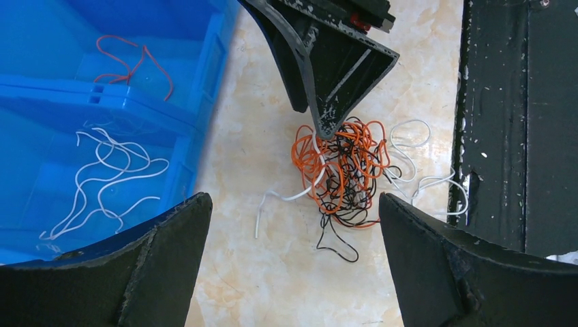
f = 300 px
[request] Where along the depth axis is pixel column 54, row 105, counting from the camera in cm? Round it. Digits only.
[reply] 28
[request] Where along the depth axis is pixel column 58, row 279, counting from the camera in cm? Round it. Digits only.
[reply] 5
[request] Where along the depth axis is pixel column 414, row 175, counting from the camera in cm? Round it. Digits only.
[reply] 32
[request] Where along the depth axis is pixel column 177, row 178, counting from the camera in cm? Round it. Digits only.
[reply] 29
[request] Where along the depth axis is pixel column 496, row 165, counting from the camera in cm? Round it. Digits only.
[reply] 30
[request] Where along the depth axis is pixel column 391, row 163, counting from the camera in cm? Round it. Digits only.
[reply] 32
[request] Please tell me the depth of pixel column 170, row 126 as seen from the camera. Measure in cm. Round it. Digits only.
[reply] 29
